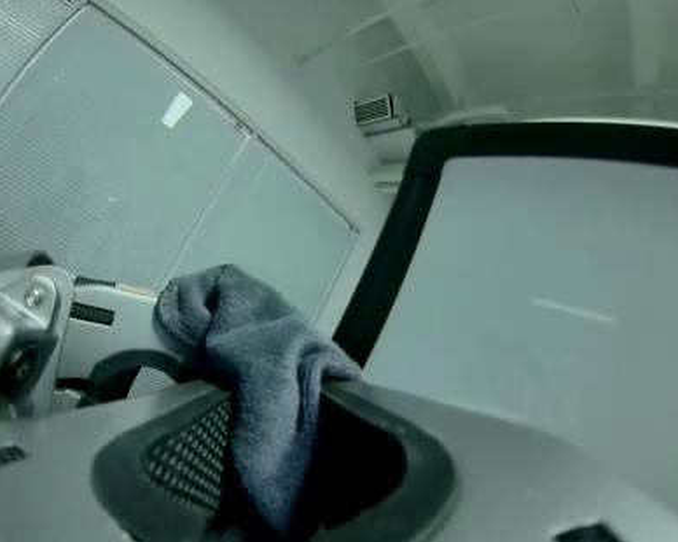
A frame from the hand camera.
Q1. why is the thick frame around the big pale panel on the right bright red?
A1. it's not red, it's black

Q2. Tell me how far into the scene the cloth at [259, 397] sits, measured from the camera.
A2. ~0.08 m

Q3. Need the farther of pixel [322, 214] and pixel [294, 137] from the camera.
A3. pixel [322, 214]

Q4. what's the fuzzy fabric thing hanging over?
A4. the edge of the opening in the plastic part

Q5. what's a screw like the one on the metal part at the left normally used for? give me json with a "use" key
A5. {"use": "fastening parts together"}

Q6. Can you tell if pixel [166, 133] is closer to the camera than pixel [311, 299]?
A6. yes

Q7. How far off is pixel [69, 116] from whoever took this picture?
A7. ~0.61 m

